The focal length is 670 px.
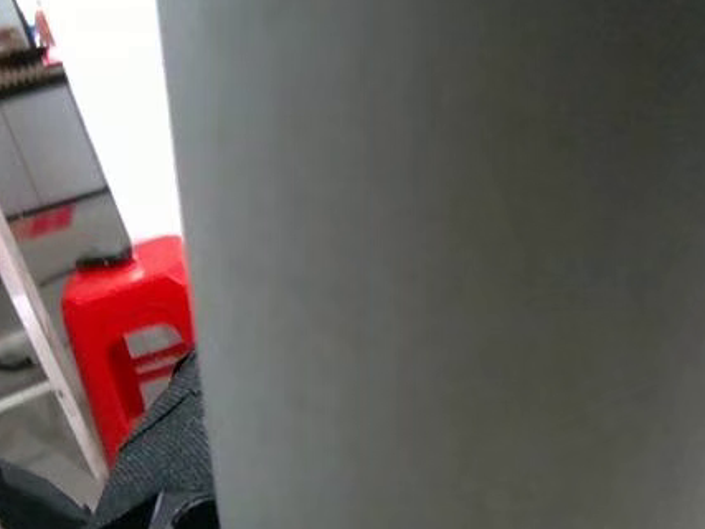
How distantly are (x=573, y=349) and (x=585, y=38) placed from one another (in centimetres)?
2.0

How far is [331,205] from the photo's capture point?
4.4 centimetres

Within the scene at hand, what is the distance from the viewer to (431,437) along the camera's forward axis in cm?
5.0

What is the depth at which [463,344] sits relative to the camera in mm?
46

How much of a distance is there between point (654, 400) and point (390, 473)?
2.0 centimetres

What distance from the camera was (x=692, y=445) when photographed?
0.050 m

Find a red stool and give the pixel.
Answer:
[134,333]

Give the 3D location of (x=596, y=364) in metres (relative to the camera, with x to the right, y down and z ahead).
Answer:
(0.016, 0.007, 0.045)

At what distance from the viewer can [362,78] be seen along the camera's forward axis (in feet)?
0.132

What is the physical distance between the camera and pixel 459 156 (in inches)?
1.58

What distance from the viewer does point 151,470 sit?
7.3cm

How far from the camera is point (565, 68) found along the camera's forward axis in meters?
0.037

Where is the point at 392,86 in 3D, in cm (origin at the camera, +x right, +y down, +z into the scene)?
(0.2, -1.1, 4.0)

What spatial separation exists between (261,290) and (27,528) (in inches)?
10.37
